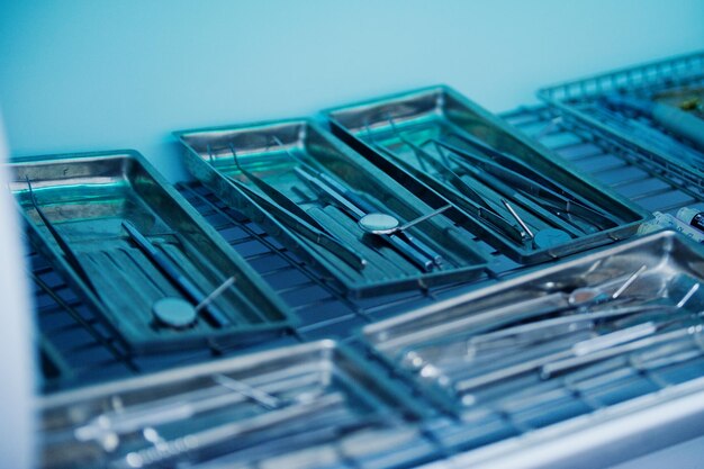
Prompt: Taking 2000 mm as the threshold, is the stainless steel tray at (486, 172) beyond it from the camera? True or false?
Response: False.

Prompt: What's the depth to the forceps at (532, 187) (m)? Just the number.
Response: 0.865

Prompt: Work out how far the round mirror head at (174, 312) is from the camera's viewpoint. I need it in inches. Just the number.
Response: 28.5

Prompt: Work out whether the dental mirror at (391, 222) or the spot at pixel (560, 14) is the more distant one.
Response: spot at pixel (560, 14)

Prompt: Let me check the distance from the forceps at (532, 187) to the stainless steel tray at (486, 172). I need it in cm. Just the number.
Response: 3.3

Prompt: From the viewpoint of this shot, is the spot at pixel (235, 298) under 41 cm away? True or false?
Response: False.

